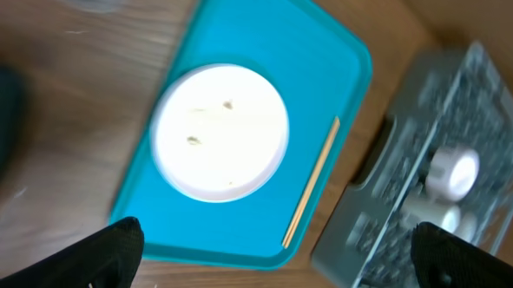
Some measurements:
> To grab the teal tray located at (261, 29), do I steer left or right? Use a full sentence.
Relative to the gripper, the teal tray is on the left.
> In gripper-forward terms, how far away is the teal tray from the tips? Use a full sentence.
Looking down the gripper's axis, the fingertips are behind the teal tray by 0.348 m.
